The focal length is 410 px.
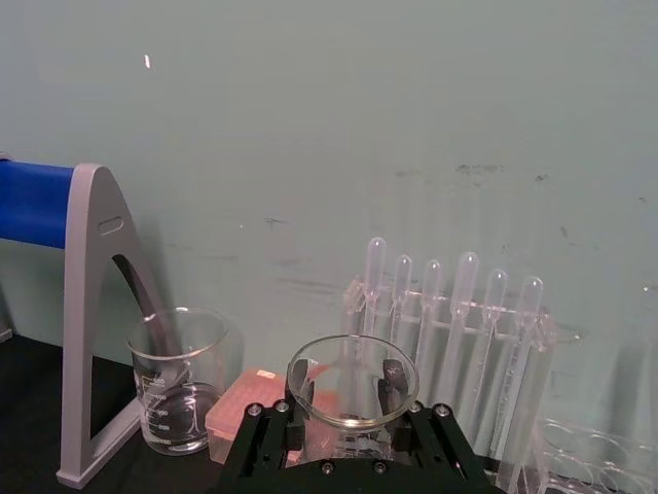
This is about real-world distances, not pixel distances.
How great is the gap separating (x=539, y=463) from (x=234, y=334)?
0.312 metres

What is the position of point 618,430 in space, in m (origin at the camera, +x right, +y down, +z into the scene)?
(0.258, 0.162, 0.354)

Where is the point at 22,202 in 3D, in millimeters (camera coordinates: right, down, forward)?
(-265, -39, 349)

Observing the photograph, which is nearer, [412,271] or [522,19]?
[522,19]

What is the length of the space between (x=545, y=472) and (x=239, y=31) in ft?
1.427

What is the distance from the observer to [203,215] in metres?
0.417

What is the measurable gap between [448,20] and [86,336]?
0.383 m

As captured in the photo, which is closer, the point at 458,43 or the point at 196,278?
the point at 458,43

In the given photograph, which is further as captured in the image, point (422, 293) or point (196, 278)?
point (196, 278)

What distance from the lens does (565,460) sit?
36.2 centimetres

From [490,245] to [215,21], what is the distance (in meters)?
0.305

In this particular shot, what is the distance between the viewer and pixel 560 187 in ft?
1.009

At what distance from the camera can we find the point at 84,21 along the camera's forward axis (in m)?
0.386

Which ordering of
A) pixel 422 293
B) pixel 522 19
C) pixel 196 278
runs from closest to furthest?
1. pixel 522 19
2. pixel 422 293
3. pixel 196 278

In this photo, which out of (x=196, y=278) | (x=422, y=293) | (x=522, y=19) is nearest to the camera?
(x=522, y=19)

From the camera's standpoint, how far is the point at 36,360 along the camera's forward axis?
0.517m

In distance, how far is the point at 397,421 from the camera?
14.0 centimetres

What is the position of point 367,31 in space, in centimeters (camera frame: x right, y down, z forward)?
(3.2, -16.9, 31.5)

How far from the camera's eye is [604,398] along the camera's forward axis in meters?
0.350

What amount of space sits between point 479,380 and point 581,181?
196 millimetres

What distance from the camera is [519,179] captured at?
1.033 feet

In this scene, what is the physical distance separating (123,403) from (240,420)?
17.2 cm

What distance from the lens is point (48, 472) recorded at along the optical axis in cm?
36.8
